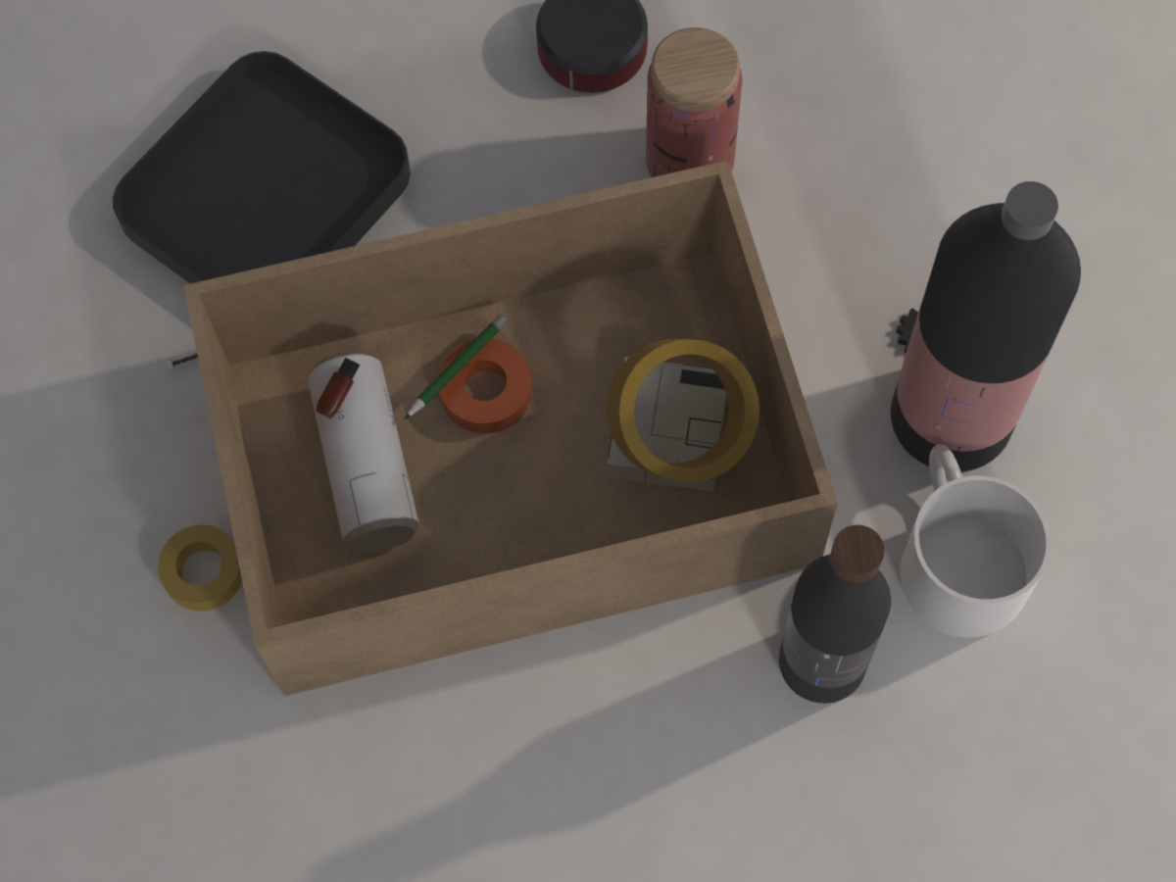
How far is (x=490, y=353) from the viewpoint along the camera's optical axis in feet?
4.82

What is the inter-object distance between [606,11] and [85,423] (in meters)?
0.50

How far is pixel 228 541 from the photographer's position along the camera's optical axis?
1.42 m

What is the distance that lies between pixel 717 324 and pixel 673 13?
0.27 metres

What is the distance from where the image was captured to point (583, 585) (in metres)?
1.34

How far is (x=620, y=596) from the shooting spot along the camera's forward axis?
1.38 meters

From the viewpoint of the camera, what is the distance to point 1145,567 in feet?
4.67

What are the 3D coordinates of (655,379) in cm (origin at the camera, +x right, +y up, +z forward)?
(4.7, 4.3, 145.0)

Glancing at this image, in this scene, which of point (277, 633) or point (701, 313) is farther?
point (701, 313)

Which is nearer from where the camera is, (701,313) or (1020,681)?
(1020,681)

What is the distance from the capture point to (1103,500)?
144.3 centimetres

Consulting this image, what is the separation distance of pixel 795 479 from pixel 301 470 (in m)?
0.35

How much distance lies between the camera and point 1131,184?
5.044ft

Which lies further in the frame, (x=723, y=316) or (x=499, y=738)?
(x=723, y=316)

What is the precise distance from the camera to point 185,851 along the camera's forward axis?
136.0cm

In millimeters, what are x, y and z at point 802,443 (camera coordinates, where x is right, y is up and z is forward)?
(140, -2, 1341)

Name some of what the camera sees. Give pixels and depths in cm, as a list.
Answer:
- mug (972, 551): 142.6 cm

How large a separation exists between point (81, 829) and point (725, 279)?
587 millimetres
